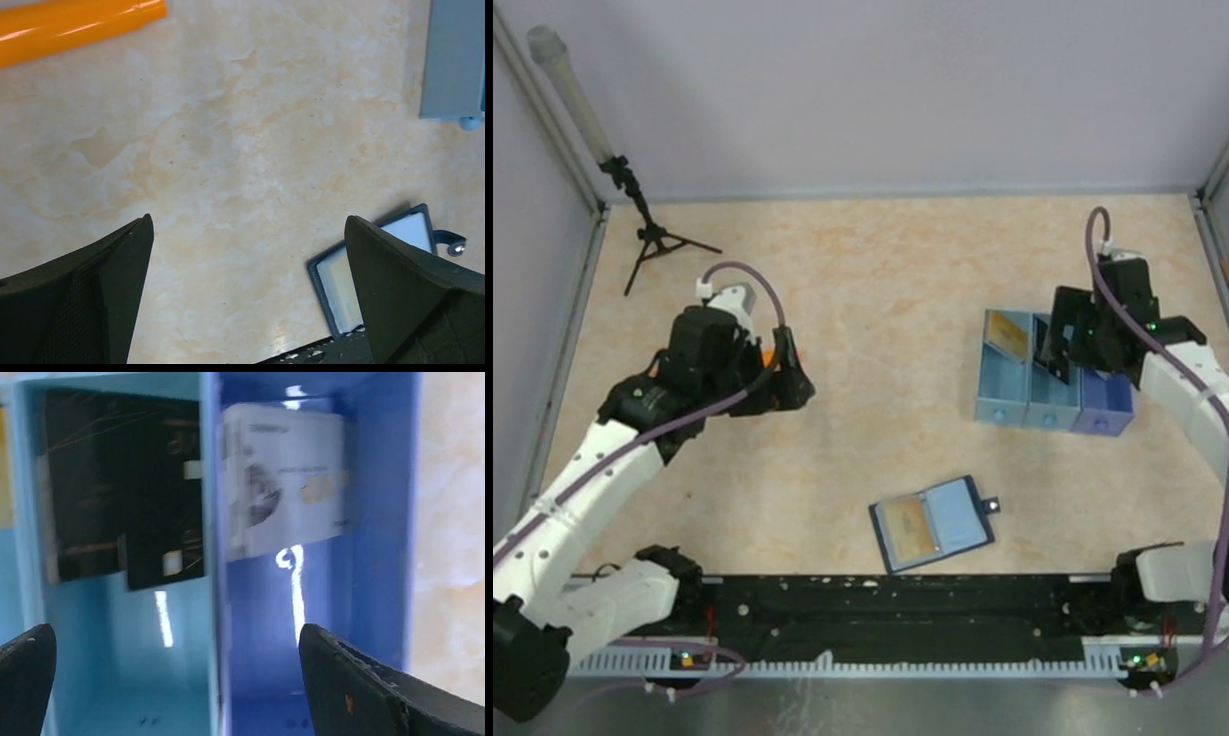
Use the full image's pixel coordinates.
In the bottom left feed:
Estimate depth: the white card at (284, 479). [millimeters] Format: JSON -> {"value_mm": 192}
Verify: TCP axis passes within 35mm of the white card at (284, 479). Format: JSON -> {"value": false}
if the hand moves 200mm straight ahead, does it still fall short of the black card at (120, 483)
Format: JSON -> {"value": false}
If the gripper were to line up with the black card at (120, 483), would it shift left or right? Format: JSON -> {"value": "left"}
